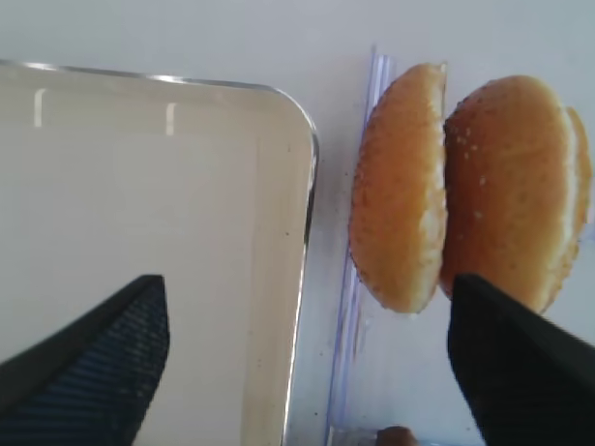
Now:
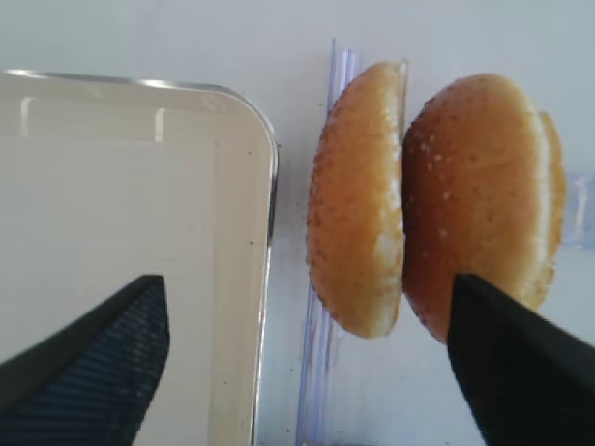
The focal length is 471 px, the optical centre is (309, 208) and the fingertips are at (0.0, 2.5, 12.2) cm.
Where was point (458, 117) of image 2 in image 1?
[493, 111]
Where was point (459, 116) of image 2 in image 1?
[494, 111]
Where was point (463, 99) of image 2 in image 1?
[498, 95]
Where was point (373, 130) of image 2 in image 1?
[421, 119]
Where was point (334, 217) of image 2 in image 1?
[381, 196]
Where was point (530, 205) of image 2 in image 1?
[559, 187]
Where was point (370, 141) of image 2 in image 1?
[417, 129]
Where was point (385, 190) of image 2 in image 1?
[431, 171]
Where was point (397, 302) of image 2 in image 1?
[436, 275]
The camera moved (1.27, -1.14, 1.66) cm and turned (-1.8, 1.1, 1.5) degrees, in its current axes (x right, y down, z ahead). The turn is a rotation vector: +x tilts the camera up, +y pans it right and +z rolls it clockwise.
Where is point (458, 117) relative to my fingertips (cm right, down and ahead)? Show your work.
Same point in image 1: (493, 111)
Lens distortion: small
With the camera's turn undone = (493, 111) rotated by (1.8, -1.1, -1.5) degrees = (481, 92)
Parallax in y = 92 - 117 = -25 px
Pixels from centre = 92 - 208 = -116 px
Depth = (focal length * move down - pixels from centre * move ahead) / parallax = (471 * (-1.14) - (-116) * 1.66) / (-25) = (-536.94 - (-192.56)) / (-25) = -344.38 / (-25) = 13.8 cm
Right of the camera = (x - centre x) * depth / focal length = (458 - 309) * 13.8 / 471 = 4.4 cm
Down from the camera = (y - centre y) * depth / focal length = (117 - 208) * 13.8 / 471 = -2.7 cm
Offset = (right, down, depth) - fingertips = (4.4, -2.7, 13.8) - (0.0, 2.5, 12.2) = (4.4, -5.2, 1.6) cm
Between the fingers? no
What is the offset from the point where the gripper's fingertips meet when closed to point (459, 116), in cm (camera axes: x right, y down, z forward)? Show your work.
Same point in image 1: (494, 111)
Lens distortion: small
With the camera's turn undone = (494, 111) rotated by (1.8, -1.1, -1.5) degrees = (482, 92)
Parallax in y = 92 - 116 = -24 px
Pixels from centre = 92 - 208 = -116 px
Depth = (focal length * move down - pixels from centre * move ahead) / parallax = (471 * (-1.14) - (-116) * 1.66) / (-24) = (-536.94 - (-192.56)) / (-24) = -344.38 / (-24) = 14.3 cm
Right of the camera = (x - centre x) * depth / focal length = (459 - 309) * 14.3 / 471 = 4.6 cm
Down from the camera = (y - centre y) * depth / focal length = (116 - 208) * 14.3 / 471 = -2.8 cm
Offset = (right, down, depth) - fingertips = (4.6, -2.8, 14.3) - (0.0, 2.5, 12.2) = (4.6, -5.3, 2.1) cm
Between the fingers? no
